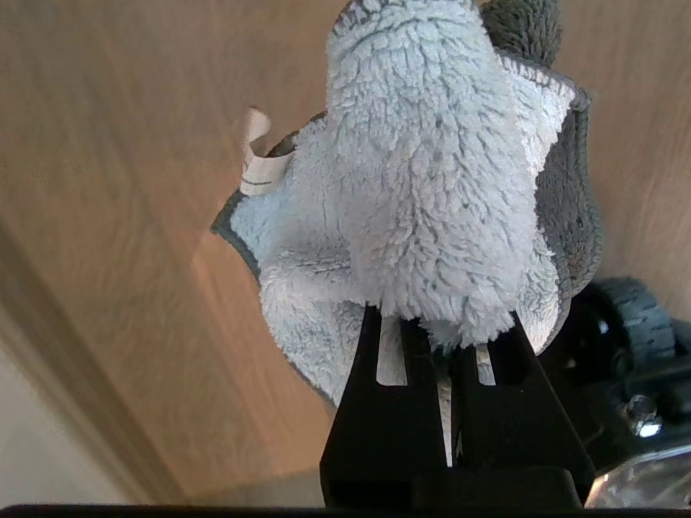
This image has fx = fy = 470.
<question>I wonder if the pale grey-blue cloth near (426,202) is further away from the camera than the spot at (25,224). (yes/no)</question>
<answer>no</answer>
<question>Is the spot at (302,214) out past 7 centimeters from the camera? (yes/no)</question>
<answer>yes</answer>
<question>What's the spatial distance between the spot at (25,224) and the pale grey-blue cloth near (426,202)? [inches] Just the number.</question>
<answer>17.0</answer>
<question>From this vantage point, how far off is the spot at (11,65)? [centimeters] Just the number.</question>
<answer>35.3</answer>
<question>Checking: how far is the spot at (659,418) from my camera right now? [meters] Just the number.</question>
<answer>0.367</answer>
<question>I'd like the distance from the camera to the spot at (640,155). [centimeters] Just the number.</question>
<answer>44.8</answer>
